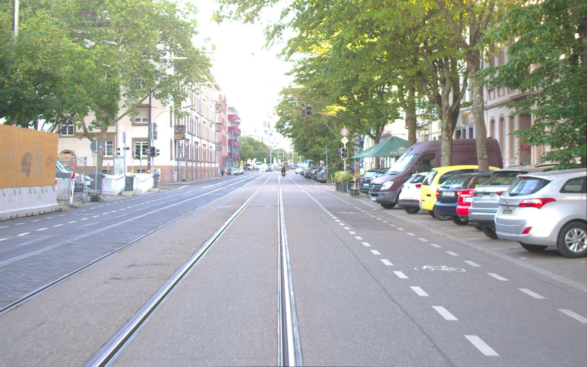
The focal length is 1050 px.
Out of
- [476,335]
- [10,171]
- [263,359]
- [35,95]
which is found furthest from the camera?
[35,95]

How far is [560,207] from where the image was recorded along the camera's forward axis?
57.8ft

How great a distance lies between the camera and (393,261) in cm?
1744

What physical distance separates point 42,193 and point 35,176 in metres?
1.08

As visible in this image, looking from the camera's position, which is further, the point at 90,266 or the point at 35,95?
the point at 35,95

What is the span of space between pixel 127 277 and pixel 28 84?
115 feet

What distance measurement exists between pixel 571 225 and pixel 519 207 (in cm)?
107

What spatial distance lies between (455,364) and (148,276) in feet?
23.7

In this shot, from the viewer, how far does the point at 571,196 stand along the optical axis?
58.1ft

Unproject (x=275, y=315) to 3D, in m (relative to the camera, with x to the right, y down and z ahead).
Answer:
(-0.17, 1.39, 10.82)

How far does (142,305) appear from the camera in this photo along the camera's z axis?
38.0 ft

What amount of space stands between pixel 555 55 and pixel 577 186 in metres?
3.52

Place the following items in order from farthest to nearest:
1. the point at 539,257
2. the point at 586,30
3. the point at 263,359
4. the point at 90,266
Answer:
the point at 586,30 > the point at 539,257 > the point at 90,266 > the point at 263,359

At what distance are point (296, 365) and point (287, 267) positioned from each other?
8.26 m

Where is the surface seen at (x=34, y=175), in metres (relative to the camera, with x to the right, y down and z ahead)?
(-8.77, -0.14, 35.77)

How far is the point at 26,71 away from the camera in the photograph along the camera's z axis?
47.7 m

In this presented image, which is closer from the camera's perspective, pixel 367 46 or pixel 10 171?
pixel 10 171

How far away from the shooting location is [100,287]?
1353 centimetres

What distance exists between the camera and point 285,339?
937 cm

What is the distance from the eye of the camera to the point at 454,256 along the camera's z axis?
18.9 m

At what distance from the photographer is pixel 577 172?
1846cm

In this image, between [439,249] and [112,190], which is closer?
[439,249]

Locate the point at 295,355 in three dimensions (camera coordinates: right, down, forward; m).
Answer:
(0.03, 1.44, 8.63)
